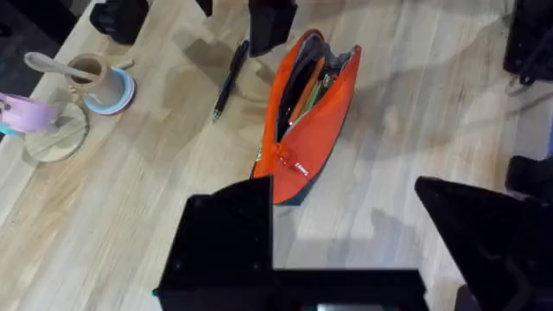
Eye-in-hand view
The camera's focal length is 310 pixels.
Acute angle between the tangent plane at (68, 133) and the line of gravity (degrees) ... 86 deg
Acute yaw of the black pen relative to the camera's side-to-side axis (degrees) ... 71 deg
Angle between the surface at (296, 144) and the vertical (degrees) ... 41 deg
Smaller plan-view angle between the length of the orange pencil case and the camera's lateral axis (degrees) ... 75 deg
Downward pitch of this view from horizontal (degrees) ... 70 deg
